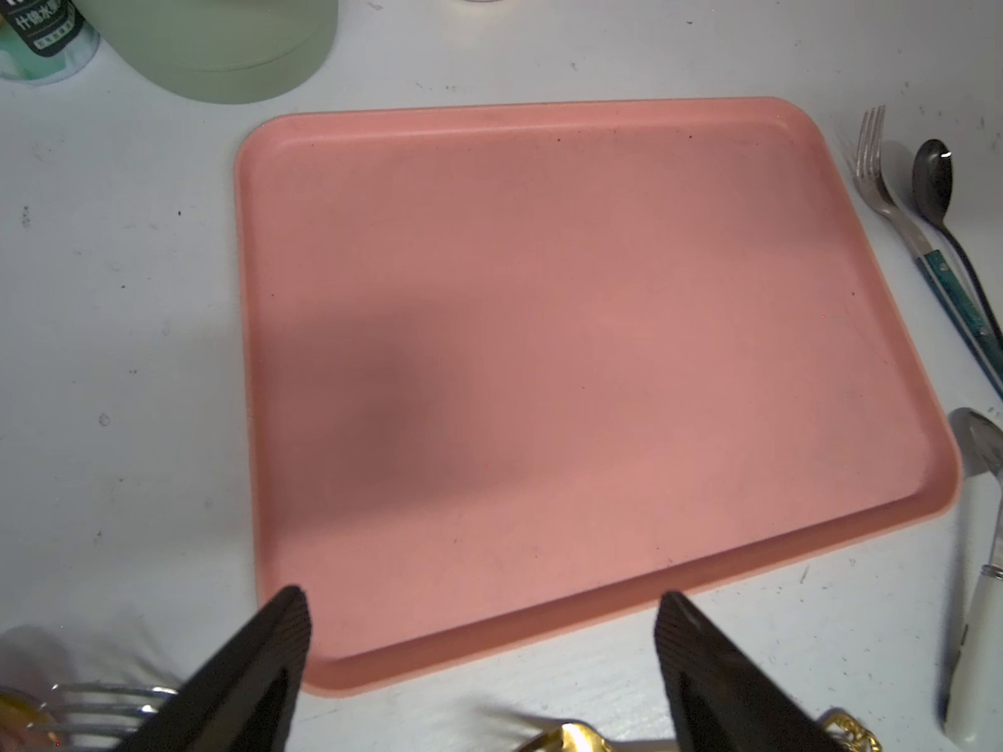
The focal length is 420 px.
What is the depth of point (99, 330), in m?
0.202
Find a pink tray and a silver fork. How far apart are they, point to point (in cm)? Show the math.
Pink tray: pixel (591, 395), depth ≈ 23.0 cm
Silver fork: pixel (98, 711), depth ≈ 16.6 cm
Gap in the image plane ≈ 23.9 cm
Depth gap = 23.0 − 16.6 = 6.4 cm
Straight-line distance = √(gap in the image plane² + depth gap²) = √(23.9² + 6.4²) = 24.7 cm
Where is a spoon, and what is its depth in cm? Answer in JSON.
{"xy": [963, 706], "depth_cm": 22.0}
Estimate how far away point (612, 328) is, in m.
0.243
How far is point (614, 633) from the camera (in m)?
0.204
